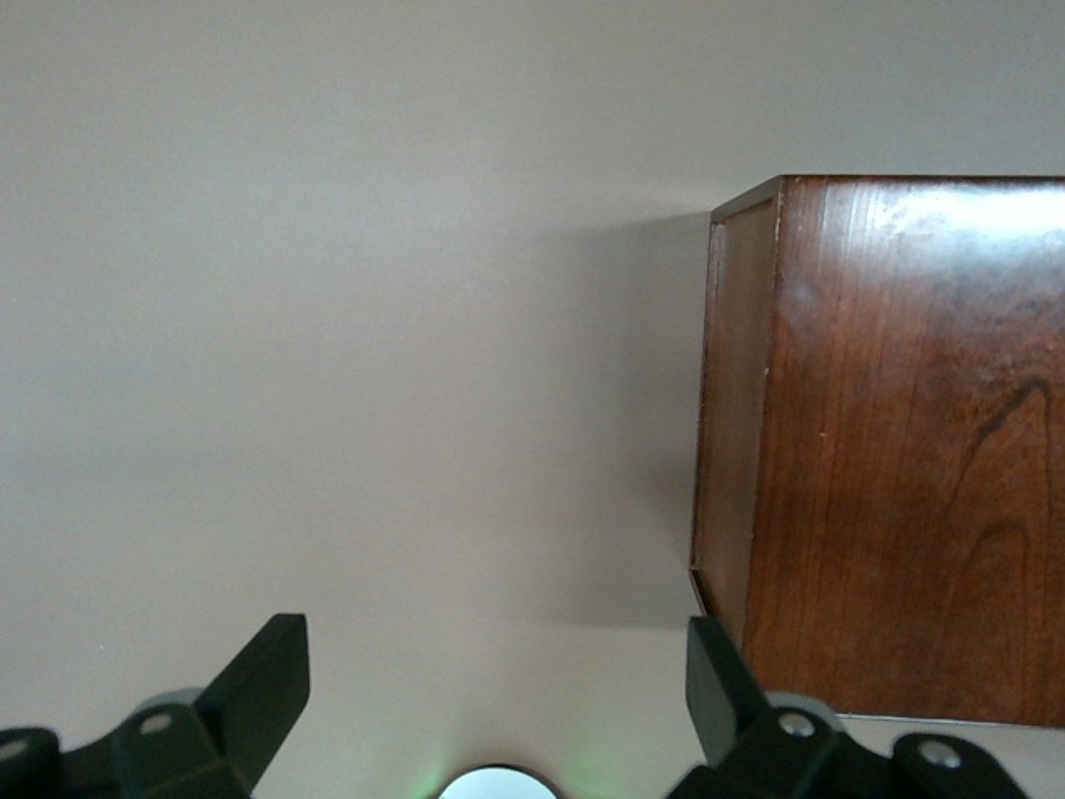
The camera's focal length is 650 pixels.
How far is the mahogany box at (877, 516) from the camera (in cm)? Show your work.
Real size ≈ 33.7 cm
Edge pixels: (877, 177), (877, 713)
Apparent size = 713 − 177 = 536 px
Distance = focal length × real size / apparent size = 650 × 33.7 / 536 = 40.9 cm
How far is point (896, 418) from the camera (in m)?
0.384
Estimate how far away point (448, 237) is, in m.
0.592
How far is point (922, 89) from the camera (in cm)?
53.9
